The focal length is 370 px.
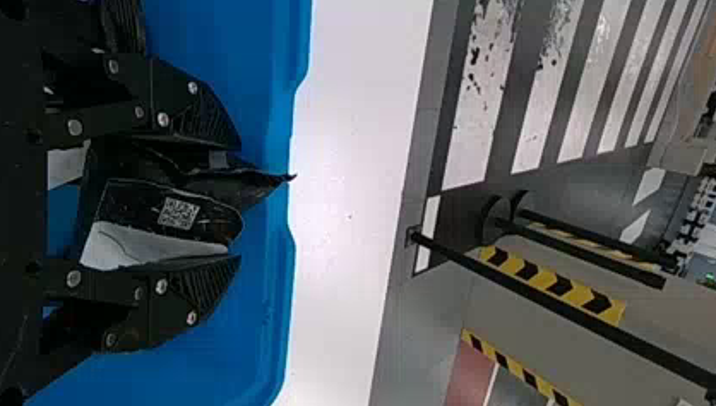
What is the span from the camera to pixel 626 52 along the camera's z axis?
3018 mm

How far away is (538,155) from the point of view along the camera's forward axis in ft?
8.18

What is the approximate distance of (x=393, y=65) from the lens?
313 mm

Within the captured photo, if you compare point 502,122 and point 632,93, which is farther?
point 632,93

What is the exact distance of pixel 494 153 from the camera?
2.07 meters

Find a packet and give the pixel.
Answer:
[158,213]

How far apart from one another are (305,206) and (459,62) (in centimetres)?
151.0

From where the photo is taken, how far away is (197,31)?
0.611 feet

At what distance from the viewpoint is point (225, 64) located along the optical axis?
0.18 m

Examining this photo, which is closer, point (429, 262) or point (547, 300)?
point (547, 300)

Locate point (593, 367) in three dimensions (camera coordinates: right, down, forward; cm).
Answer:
(125.3, 87.7, 195.3)

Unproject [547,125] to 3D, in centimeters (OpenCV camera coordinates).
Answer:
(124.9, -51.0, 243.1)

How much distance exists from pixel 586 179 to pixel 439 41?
2670 millimetres

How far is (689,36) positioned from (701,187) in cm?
598.4

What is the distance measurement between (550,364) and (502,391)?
2.02 m

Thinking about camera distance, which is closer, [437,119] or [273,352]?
[273,352]

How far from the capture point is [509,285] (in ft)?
4.68

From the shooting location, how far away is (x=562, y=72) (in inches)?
91.44
